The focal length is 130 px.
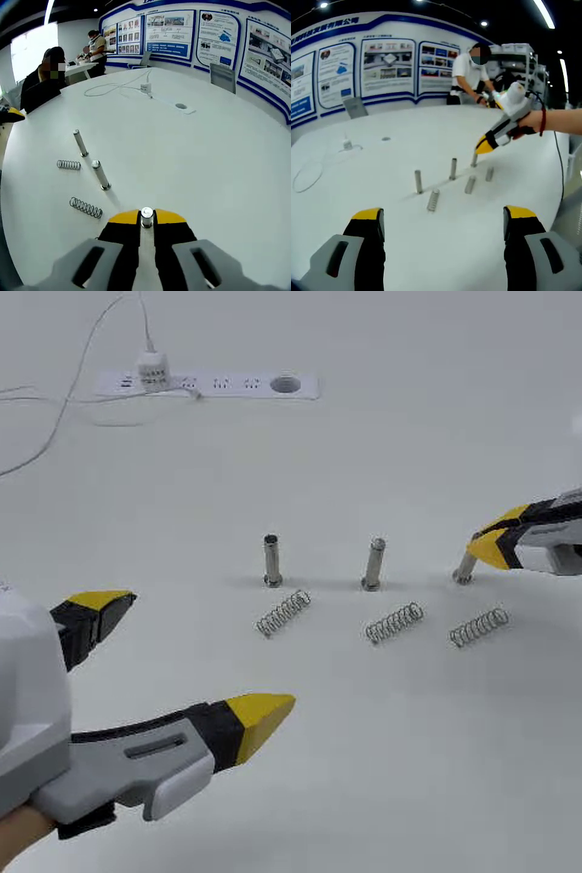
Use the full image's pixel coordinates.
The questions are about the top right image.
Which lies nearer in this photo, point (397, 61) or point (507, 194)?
point (507, 194)

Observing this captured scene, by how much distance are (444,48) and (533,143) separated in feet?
8.296

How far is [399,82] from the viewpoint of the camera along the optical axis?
6.482 feet

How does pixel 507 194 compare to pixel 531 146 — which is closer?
pixel 507 194

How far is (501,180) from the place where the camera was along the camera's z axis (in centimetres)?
30.1

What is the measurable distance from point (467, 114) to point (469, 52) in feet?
3.138

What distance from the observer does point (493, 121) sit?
2.754 feet

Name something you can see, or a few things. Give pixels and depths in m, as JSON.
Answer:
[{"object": "springs", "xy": [432, 200], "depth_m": 0.248}]

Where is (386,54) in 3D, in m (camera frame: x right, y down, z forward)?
(-0.849, -1.495, 1.618)

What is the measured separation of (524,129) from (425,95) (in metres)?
2.330

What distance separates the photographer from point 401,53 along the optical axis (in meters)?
1.733

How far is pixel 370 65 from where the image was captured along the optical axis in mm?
1572

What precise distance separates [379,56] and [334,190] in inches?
85.25

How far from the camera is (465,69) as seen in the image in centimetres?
130.6

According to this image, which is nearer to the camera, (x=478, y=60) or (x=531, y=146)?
(x=531, y=146)

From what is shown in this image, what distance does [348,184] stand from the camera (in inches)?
10.61

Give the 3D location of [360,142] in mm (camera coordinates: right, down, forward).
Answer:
(-332, -14, 487)

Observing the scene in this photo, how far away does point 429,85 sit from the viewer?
230.3 centimetres
